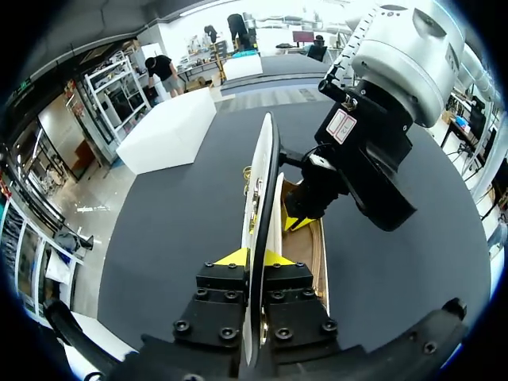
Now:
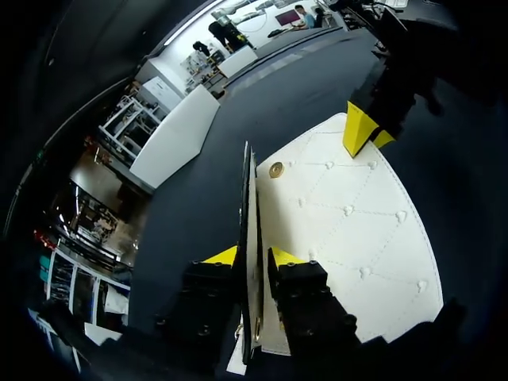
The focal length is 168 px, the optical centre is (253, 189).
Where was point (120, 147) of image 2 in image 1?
[96, 103]
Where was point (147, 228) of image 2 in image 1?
[124, 216]
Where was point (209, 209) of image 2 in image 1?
[206, 226]
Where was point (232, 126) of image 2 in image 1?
[229, 150]
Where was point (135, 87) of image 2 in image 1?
[133, 46]
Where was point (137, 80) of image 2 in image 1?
[138, 40]
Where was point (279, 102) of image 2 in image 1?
hidden
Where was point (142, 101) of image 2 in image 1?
[133, 63]
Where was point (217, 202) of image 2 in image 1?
[214, 223]
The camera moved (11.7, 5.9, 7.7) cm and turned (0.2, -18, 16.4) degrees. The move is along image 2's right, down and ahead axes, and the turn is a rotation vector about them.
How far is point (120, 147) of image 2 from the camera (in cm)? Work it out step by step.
Match in image 1: (96, 103)
Lens distortion: too large to triangulate
Depth ≈ 207.3 cm
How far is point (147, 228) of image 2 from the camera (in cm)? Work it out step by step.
Match in image 1: (124, 216)
Lens distortion: too large to triangulate
Depth ≈ 46.2 cm
